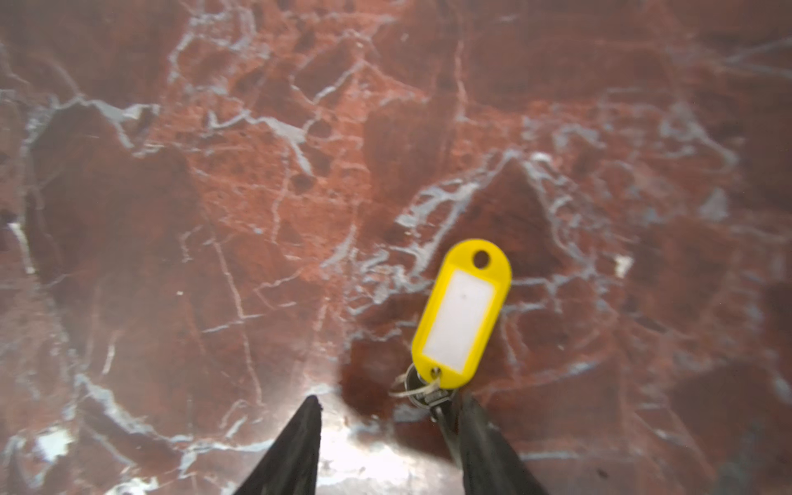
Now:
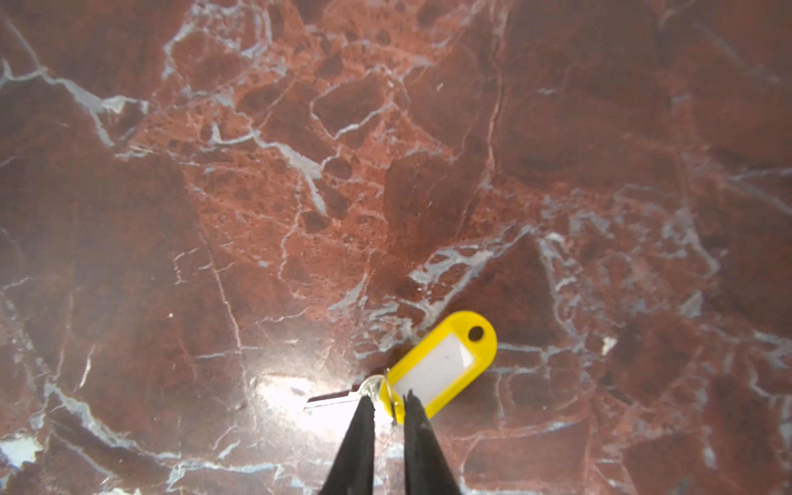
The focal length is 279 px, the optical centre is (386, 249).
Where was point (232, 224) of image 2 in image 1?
[230, 198]
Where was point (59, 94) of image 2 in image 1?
[91, 113]
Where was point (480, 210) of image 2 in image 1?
[459, 144]
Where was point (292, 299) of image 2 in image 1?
[287, 262]
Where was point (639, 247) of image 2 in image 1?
[637, 152]
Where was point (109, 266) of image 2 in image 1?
[128, 254]
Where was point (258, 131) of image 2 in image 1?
[248, 111]
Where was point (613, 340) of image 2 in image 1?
[627, 259]
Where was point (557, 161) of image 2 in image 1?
[530, 82]
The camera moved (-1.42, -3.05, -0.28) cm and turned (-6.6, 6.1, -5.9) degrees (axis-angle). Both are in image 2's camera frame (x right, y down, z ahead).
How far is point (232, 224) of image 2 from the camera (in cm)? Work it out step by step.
Same point in image 1: (230, 198)
Lens distortion: small
Corrected for the turn = (230, 198) rotated by (6.6, -6.1, 5.9) degrees = (191, 140)
Parallax in y = 140 - 224 = -84 px
Pixels from centre = 140 - 249 = -109 px
Depth = (focal length * move down - pixels from centre * move ahead) / parallax = (279 * (-3.05) - (-109) * (-0.28)) / (-84) = (-850.95 - 30.52) / (-84) = -881.47 / (-84) = 10.5 cm
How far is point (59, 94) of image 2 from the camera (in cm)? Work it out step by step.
Same point in image 1: (91, 113)
Lens distortion: small, but non-square pixels can throw off triangulation
Estimated depth ≈ 10.9 cm
